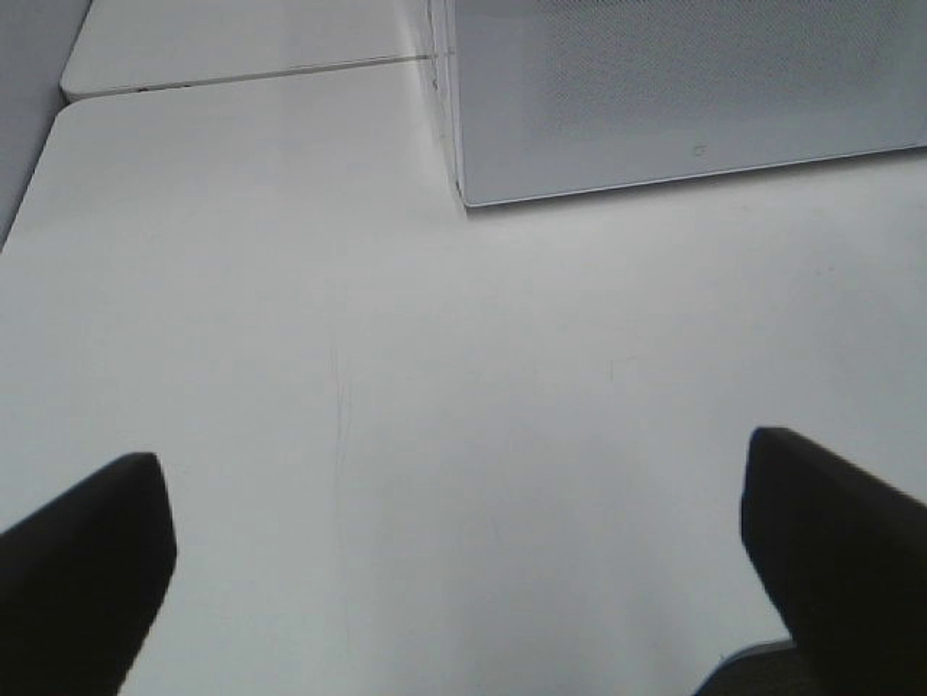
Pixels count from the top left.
Report the horizontal and vertical correction that brings the gripper in line with the microwave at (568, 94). Answer in centimetres. Just the number. Use signs: + is left and down.
[-7.4, -4.2]
Along the gripper's pointing direction, how far is the fingertip plane from the microwave in centimetres? Just the number.
37.5
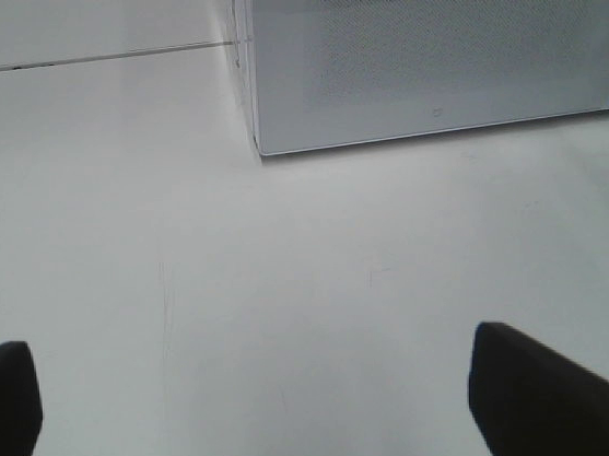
Report the horizontal and vertical correction that brings the gripper in line with the microwave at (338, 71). Answer in centimetres. Just the number. Use signs: + is left and down.
[-7.4, -4.2]
Along the gripper's pointing direction, how far is the fingertip plane from the microwave in centimetres? Just the number.
37.5
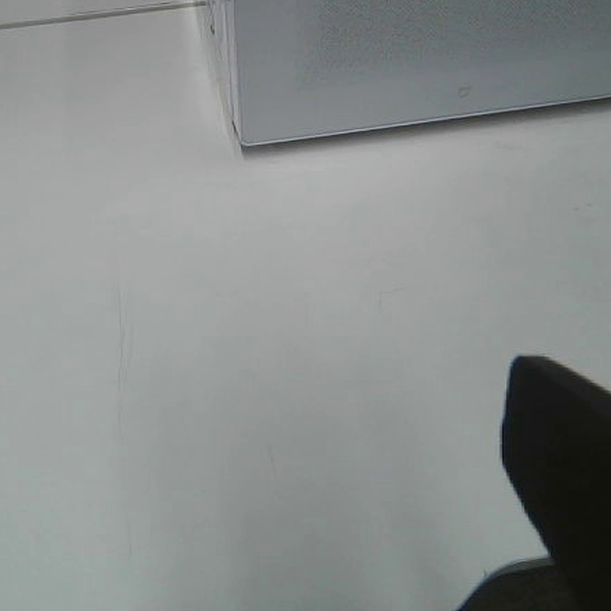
Report the horizontal and vertical correction that brings the gripper in line with the microwave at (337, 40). Answer in centimetres. Just the number. Count left and down as positive.
[-7.4, -4.2]
Along the gripper's pointing direction, how far is the fingertip plane from the microwave in centimetres? Just the number.
37.4
